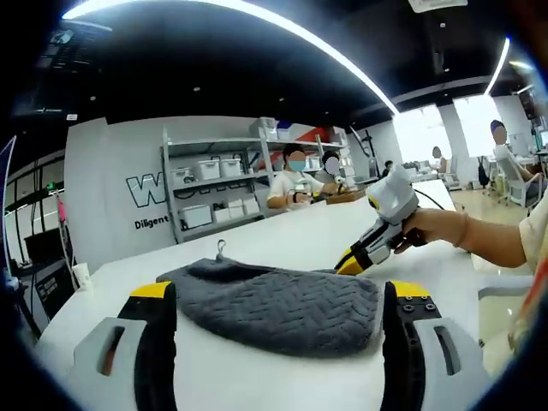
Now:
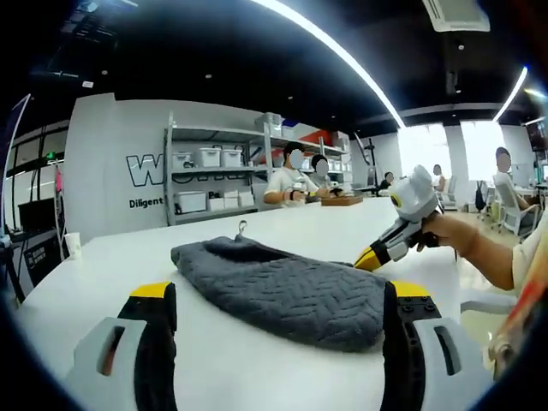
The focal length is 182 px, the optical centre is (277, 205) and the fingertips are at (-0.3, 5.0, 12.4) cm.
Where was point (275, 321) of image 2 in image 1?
[265, 339]
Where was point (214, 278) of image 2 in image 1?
[201, 304]
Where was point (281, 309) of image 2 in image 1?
[269, 326]
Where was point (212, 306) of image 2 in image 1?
[205, 330]
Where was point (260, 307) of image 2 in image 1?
[249, 327]
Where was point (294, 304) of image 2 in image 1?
[282, 320]
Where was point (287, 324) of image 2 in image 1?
[277, 341]
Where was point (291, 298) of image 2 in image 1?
[278, 314]
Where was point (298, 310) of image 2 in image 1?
[286, 325]
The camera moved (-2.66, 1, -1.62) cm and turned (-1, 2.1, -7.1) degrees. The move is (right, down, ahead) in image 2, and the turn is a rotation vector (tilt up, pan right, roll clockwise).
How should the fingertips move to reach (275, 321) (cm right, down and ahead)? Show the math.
Match in image 1: (265, 339)
Lens distortion: too large to triangulate
Depth by eye ≈ 15.6 cm
Right of the camera ≈ -0.2 cm
Down from the camera ≈ 11.7 cm
Offset = (right, down, depth) − fingertips = (-0.2, 11.7, 15.6) − (-0.3, 5.0, 12.4) = (0.1, 6.7, 3.2) cm
Between the fingers? no
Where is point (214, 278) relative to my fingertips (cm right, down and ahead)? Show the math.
Match in image 1: (201, 304)
Lens distortion: too large to triangulate
Depth by eye ≈ 22.6 cm
Right of the camera ≈ -8.7 cm
Down from the camera ≈ 10.2 cm
Offset = (right, down, depth) − fingertips = (-8.7, 10.2, 22.6) − (-0.3, 5.0, 12.4) = (-8.4, 5.2, 10.2) cm
Between the fingers? no
